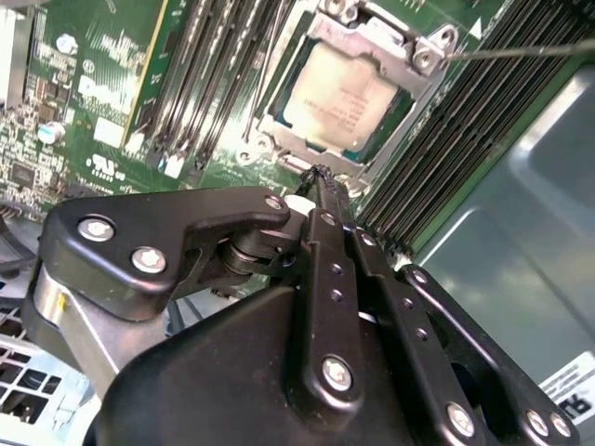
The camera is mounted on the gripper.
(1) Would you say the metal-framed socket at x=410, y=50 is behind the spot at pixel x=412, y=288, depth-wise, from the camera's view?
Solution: Yes
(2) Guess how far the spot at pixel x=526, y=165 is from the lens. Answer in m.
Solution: That's 0.181 meters.
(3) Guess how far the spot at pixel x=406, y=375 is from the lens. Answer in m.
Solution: I'd estimate 0.077 meters.
